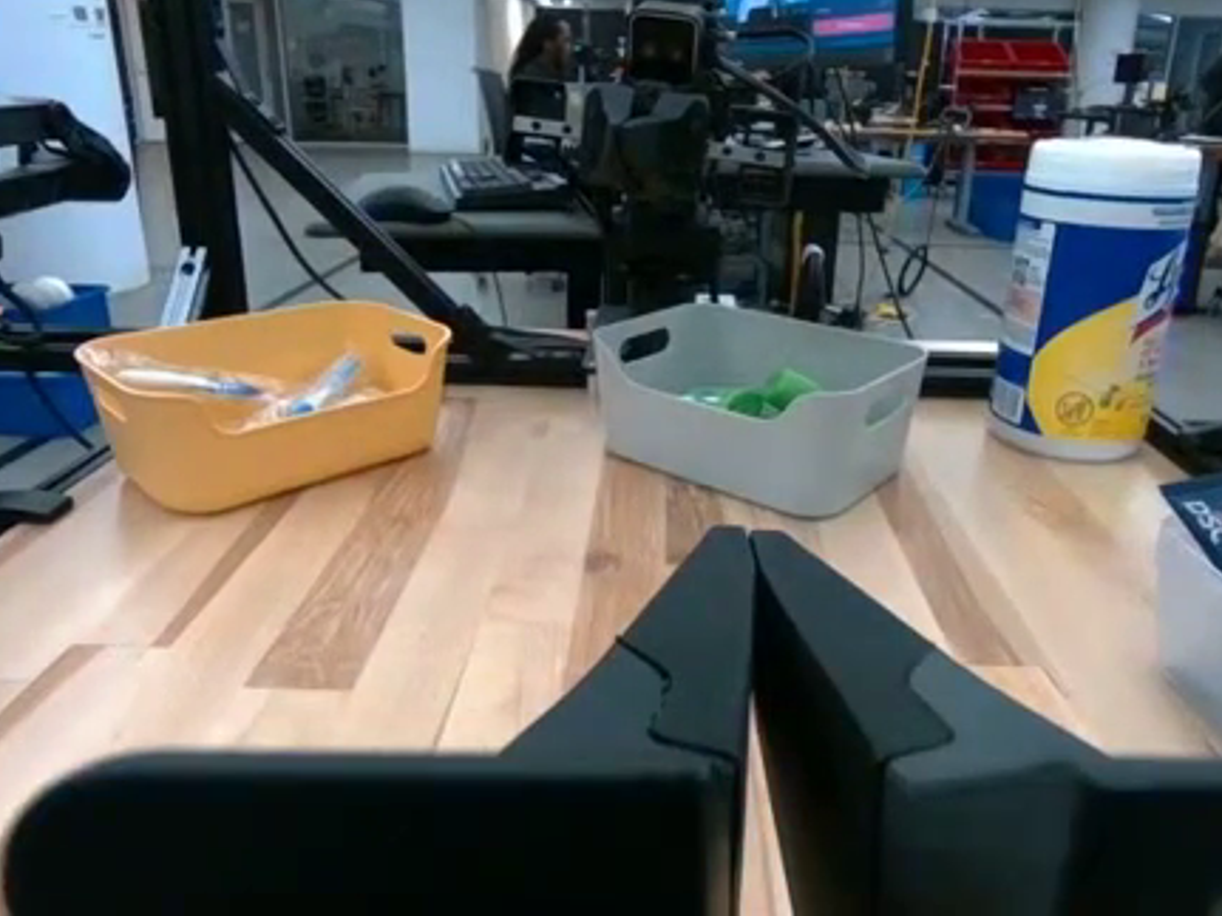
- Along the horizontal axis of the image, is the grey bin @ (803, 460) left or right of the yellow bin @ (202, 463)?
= right
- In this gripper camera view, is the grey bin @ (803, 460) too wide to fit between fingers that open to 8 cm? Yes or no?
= Yes.
